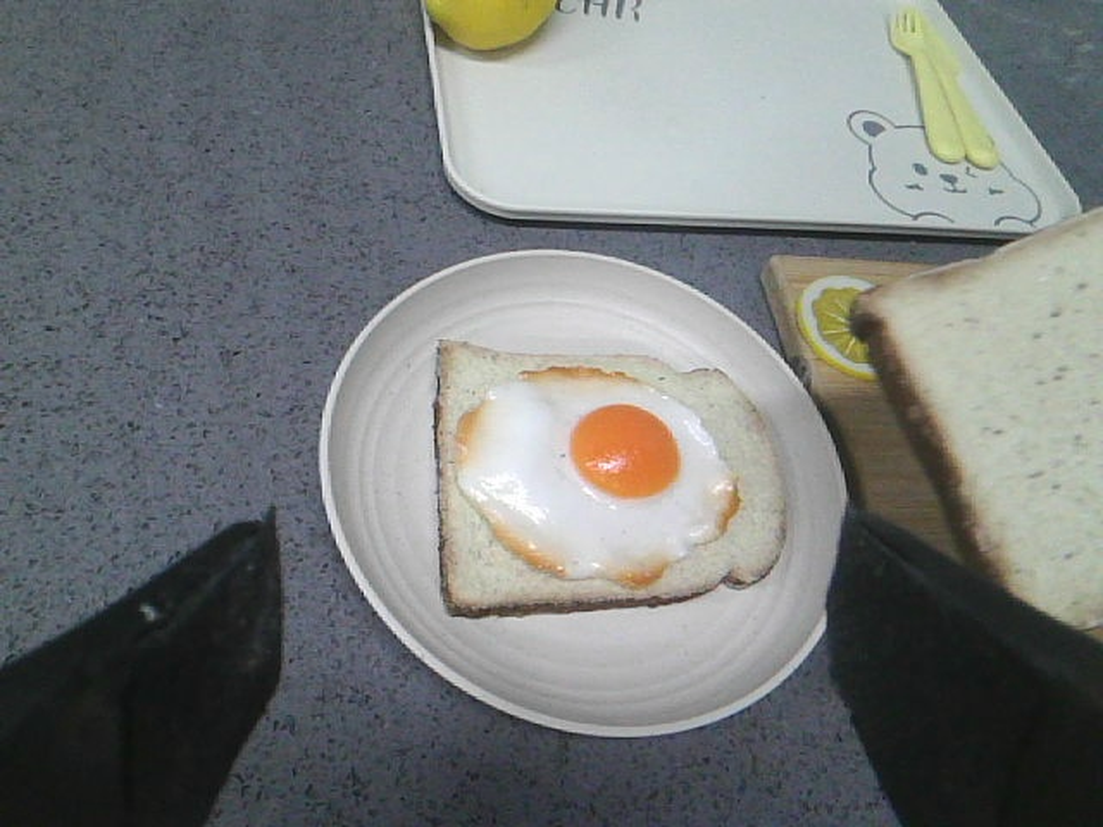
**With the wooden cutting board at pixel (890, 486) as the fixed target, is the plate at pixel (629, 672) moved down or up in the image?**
Up.

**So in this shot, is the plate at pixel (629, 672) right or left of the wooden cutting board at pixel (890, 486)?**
Left.

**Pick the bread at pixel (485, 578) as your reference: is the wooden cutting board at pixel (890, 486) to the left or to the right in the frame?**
Right.

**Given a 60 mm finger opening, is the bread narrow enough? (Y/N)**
N.

